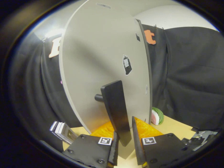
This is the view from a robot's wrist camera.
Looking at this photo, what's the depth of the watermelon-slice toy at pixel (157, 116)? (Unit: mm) around 535 mm
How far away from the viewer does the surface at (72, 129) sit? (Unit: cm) around 62.4 cm
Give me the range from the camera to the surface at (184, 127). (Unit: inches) around 13.5 in
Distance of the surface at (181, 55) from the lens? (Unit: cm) around 62.6 cm
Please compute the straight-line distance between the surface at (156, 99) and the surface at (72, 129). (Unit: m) around 1.183 m
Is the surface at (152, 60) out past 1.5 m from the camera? no
